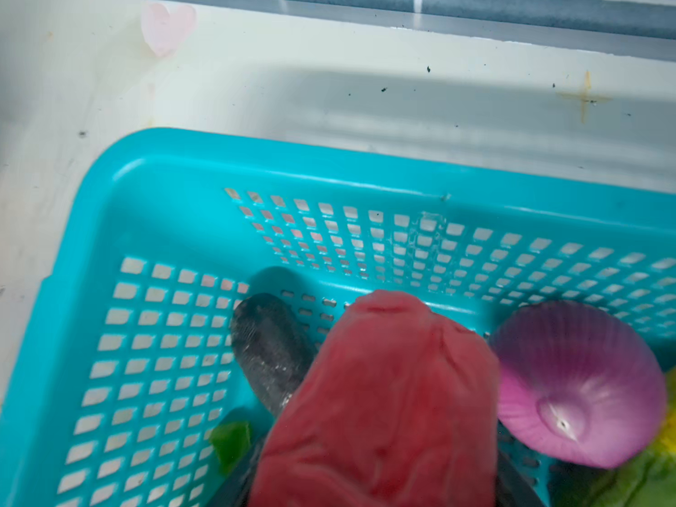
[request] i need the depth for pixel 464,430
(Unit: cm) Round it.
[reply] Pixel 464,430 sits about 7 centimeters away.
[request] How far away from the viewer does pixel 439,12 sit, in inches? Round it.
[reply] I'd estimate 10 inches.
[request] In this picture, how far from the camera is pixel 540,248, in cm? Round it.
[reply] About 11 centimeters.
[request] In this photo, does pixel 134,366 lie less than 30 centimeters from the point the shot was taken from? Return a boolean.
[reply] True
